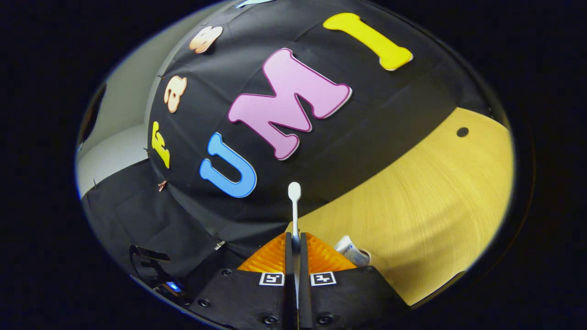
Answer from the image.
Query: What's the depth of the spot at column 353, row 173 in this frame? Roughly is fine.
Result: Close to 53 centimetres.
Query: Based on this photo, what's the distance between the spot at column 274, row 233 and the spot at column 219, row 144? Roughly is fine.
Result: roughly 71 centimetres
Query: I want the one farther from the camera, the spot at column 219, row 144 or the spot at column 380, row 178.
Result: The spot at column 219, row 144 lies farther out.
